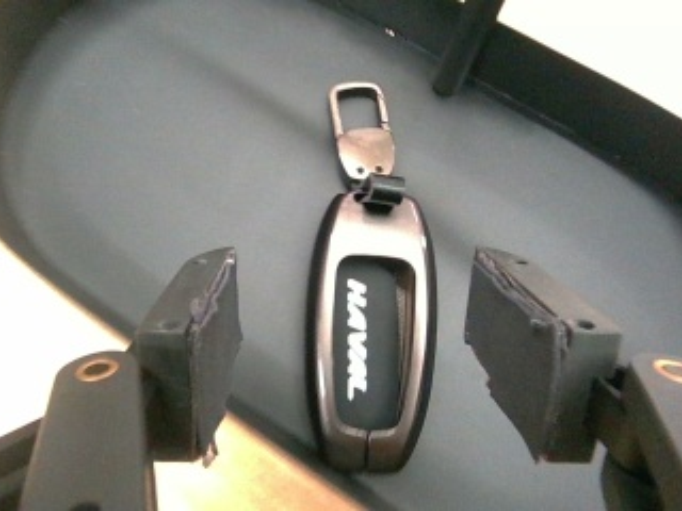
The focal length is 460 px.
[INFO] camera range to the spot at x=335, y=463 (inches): 6
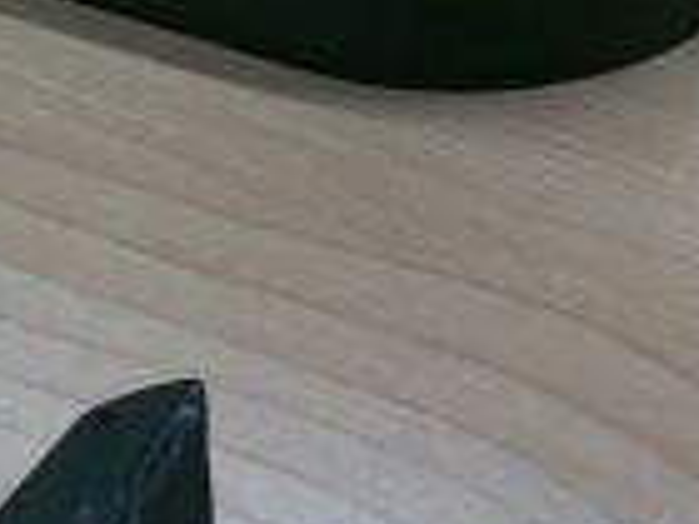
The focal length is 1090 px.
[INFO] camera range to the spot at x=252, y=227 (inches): 7
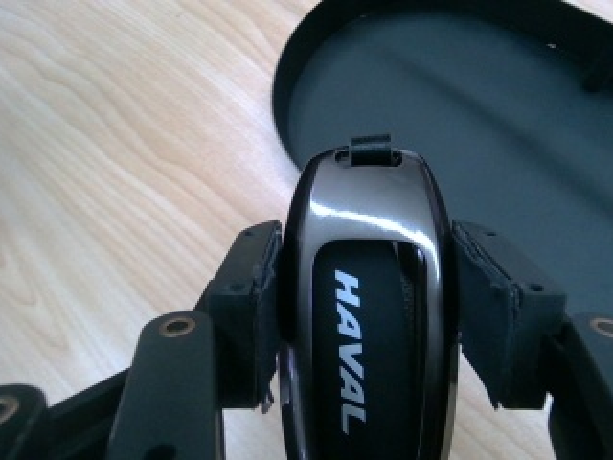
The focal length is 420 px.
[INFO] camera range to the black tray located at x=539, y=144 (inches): 9
